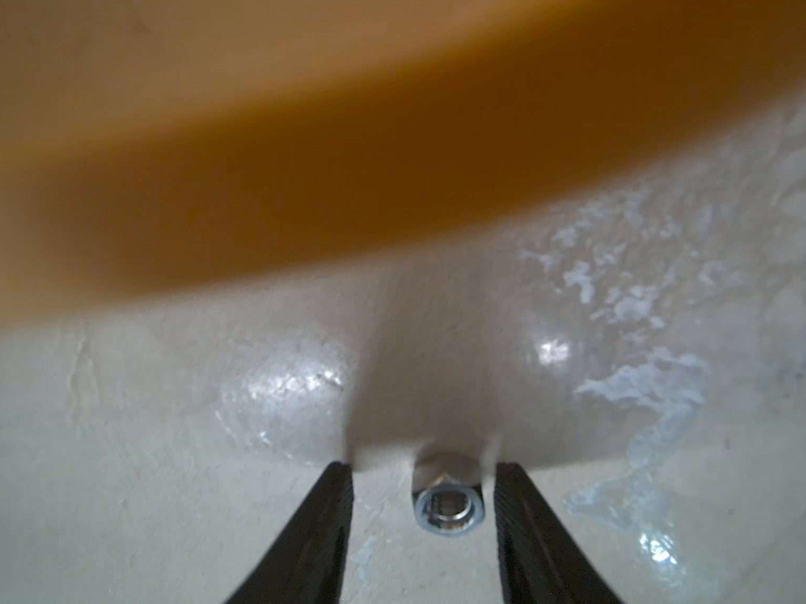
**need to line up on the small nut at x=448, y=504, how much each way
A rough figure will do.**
7 mm to the right / 8 mm down

